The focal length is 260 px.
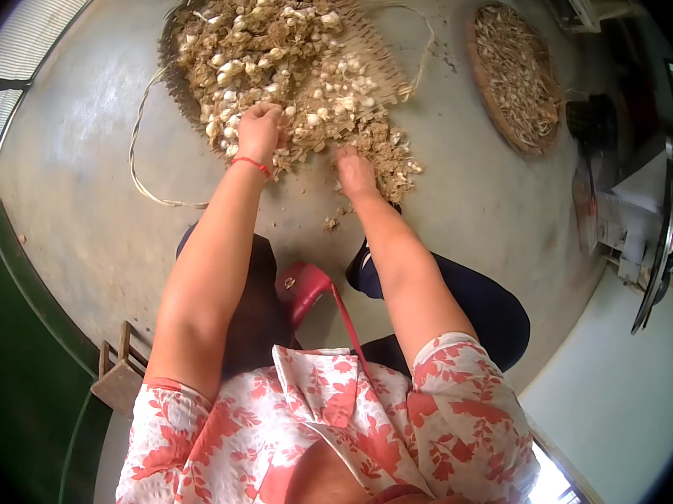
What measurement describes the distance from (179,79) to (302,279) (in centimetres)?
46.3

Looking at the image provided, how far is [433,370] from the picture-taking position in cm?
21.0

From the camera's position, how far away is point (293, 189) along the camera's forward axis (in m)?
0.556

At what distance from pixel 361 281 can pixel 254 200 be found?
34.7 centimetres

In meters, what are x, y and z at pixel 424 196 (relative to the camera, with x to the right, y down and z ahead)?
(0.236, -0.149, 0.657)

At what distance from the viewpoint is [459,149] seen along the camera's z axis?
0.636m

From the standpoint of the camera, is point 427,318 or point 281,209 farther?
point 281,209

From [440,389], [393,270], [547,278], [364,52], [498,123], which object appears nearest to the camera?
[440,389]

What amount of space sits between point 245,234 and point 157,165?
14.31 inches

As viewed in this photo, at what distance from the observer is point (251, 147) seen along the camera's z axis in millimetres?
293

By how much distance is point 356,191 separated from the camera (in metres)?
0.484

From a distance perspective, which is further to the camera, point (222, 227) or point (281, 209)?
point (281, 209)

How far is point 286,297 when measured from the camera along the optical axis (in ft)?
1.438

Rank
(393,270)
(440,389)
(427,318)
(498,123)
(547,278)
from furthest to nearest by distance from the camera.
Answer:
(547,278) > (498,123) > (393,270) > (427,318) > (440,389)

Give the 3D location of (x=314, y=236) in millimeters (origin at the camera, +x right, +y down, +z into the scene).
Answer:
(-51, -37, 609)

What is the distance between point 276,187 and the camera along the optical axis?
54.4 centimetres

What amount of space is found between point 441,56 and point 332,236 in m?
0.585

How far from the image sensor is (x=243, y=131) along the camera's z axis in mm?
306

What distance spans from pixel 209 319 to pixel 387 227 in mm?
262

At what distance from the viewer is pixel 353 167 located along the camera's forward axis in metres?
0.477

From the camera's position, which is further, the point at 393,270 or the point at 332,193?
the point at 332,193

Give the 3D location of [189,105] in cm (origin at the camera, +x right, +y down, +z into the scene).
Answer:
(-26.6, -26.9, 36.2)

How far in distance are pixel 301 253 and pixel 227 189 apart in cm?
35.7
